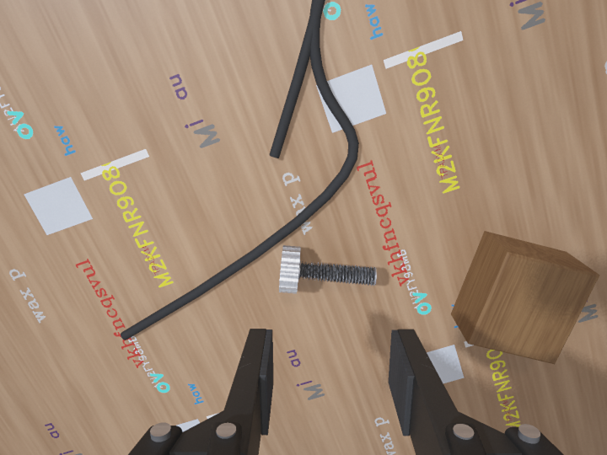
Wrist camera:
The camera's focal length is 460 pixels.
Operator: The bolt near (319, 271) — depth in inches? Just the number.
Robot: 9.2
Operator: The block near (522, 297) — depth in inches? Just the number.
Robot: 8.5
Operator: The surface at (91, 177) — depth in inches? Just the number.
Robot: 9.2
